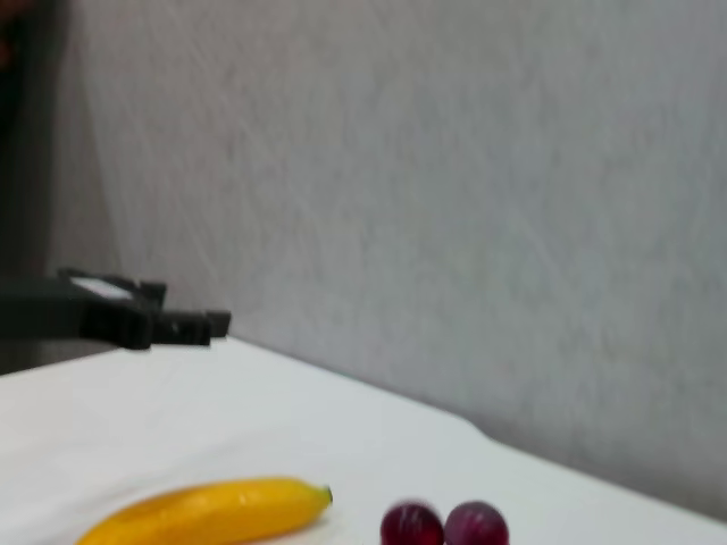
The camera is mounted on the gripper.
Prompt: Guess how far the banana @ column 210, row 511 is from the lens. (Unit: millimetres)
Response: 440 millimetres

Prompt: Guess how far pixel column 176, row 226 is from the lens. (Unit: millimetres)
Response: 955 millimetres

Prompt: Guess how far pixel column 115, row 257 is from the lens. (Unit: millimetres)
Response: 1070 millimetres

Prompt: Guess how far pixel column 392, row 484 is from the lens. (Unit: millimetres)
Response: 538 millimetres

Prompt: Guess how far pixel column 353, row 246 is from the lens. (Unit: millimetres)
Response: 750 millimetres

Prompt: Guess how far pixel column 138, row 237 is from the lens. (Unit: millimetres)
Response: 1020 millimetres

